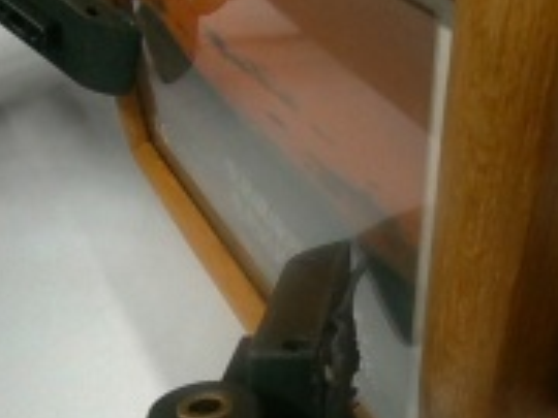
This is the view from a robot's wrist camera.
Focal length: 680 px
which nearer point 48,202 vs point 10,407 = point 10,407
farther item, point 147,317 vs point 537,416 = point 147,317
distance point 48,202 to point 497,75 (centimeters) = 23
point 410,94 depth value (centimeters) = 7
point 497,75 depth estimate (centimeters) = 6
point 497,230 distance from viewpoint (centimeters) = 6
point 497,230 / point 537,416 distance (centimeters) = 3
